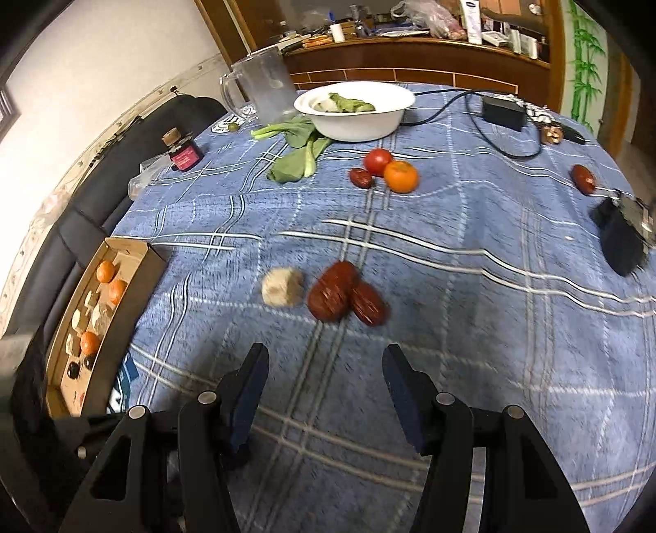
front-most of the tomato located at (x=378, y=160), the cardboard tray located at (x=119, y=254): The tomato.
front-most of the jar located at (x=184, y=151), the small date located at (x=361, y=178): The small date.
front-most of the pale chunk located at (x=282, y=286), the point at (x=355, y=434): The point at (x=355, y=434).
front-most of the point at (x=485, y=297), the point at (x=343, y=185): The point at (x=485, y=297).
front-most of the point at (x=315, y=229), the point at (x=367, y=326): The point at (x=367, y=326).
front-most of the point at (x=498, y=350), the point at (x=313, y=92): The point at (x=498, y=350).
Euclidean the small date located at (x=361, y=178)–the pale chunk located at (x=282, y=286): 13.4 centimetres.
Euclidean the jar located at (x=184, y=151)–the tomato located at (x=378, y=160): 37.1 centimetres.
